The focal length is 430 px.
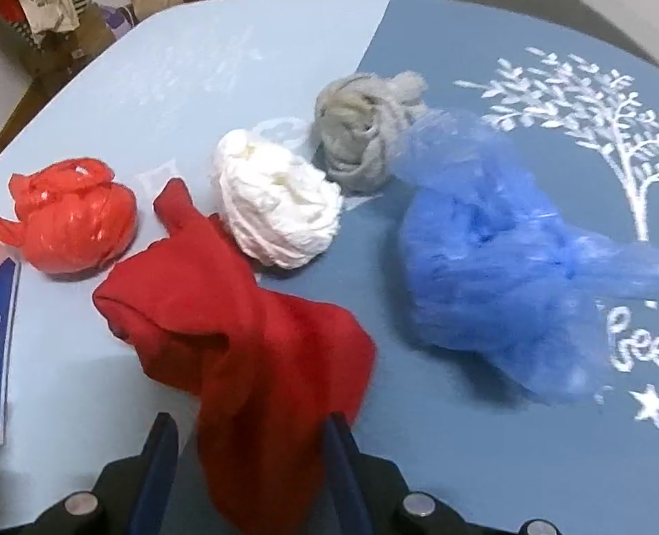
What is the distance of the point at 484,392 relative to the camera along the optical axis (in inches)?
5.36

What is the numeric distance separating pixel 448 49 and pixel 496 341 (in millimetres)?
238

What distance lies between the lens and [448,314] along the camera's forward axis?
0.404 ft

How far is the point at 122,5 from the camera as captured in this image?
5.266ft

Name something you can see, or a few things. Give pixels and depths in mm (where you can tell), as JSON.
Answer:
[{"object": "white tree", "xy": [623, 144]}, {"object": "red cloth", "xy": [248, 339], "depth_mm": 114}, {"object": "white plastic ball", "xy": [284, 207], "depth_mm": 142}, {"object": "crumpled blue plastic bag", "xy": [490, 277], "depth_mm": 113}]

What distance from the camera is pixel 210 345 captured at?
0.117m

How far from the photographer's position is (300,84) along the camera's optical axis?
25.2cm

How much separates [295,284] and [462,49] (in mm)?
224

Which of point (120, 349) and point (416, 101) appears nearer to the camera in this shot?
point (120, 349)

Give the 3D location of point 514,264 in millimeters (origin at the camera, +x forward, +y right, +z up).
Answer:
(111, 52, 2)

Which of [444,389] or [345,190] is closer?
[444,389]

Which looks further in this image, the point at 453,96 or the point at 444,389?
the point at 453,96

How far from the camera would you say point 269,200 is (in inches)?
5.31

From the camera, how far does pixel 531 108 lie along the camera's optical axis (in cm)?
22.5

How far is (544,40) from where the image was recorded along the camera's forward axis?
28.1 centimetres

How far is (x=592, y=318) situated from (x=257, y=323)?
95mm

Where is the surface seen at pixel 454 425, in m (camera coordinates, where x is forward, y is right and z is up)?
(0.131, 0.043, -0.051)

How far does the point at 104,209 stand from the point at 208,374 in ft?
0.323
